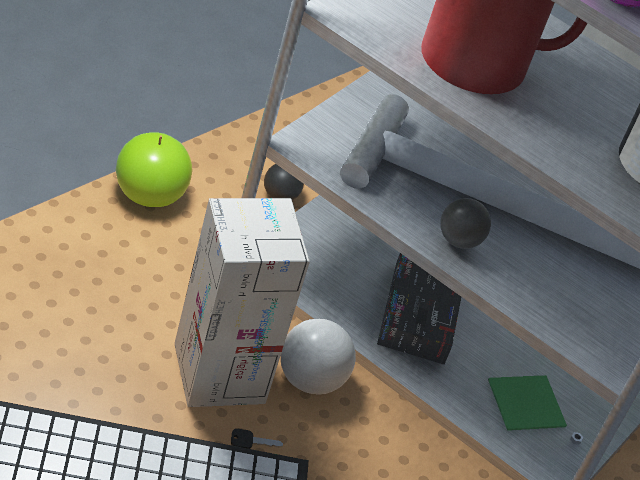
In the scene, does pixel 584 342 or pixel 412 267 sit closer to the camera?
pixel 584 342

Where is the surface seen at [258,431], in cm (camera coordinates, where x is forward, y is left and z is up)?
(137.5, 5.3, -16.5)

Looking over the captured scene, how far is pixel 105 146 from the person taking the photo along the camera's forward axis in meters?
2.698

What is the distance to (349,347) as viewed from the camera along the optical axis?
138.9 cm

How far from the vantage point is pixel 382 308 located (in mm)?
1493

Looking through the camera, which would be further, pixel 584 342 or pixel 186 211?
pixel 186 211

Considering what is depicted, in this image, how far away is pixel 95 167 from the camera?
2.657 m

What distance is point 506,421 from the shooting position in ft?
4.674

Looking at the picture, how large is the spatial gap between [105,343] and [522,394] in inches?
14.97

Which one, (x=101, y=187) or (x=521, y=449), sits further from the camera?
(x=101, y=187)

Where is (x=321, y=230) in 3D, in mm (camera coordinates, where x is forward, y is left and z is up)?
(1549, -1, 9)

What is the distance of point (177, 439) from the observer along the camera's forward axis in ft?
4.371

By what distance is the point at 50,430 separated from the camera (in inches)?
51.57

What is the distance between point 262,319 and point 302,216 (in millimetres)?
263

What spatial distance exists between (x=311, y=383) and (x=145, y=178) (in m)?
0.264

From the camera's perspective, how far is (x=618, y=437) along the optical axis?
1.445 meters

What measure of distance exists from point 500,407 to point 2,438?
444 mm
